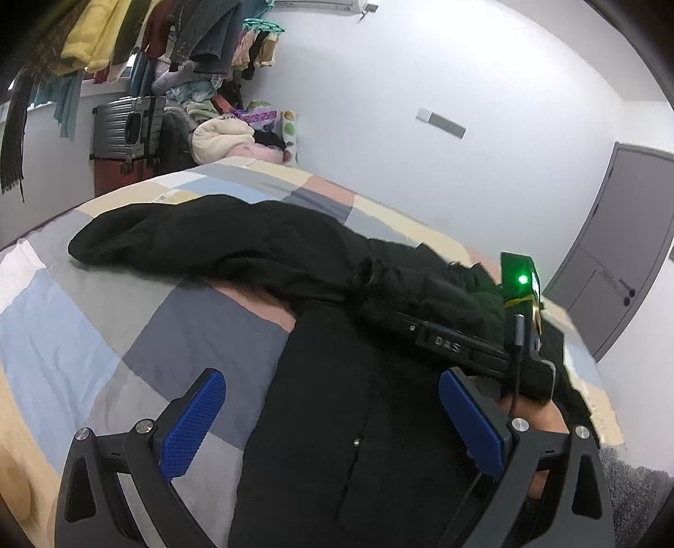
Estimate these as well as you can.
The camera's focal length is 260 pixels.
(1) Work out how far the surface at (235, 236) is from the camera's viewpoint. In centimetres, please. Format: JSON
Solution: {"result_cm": 31.9}
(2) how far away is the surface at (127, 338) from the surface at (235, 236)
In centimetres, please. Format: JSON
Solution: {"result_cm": 19.0}
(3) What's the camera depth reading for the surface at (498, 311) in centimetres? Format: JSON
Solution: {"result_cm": 32.4}
